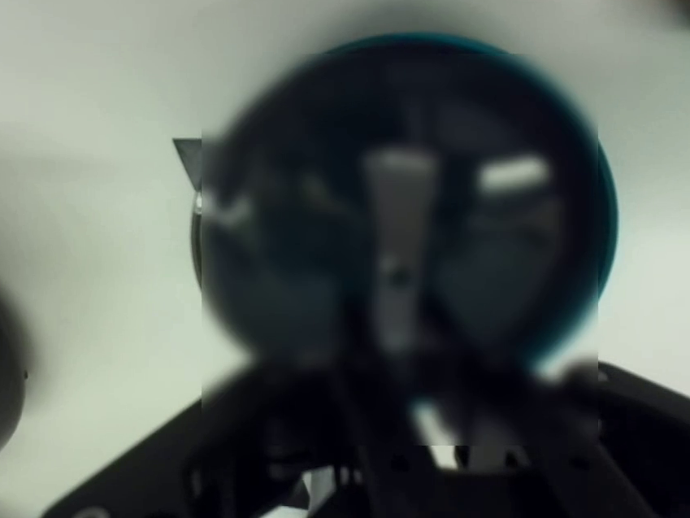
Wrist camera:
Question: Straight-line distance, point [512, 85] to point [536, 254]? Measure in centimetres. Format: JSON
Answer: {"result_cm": 4.6}

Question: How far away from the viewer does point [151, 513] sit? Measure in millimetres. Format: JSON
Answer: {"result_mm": 84}

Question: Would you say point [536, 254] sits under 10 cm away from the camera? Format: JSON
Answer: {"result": false}

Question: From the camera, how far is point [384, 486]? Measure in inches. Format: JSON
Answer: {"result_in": 3.3}

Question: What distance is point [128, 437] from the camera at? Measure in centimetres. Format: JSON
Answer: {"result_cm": 25.5}

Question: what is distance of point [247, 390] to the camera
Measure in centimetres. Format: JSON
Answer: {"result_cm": 11.4}

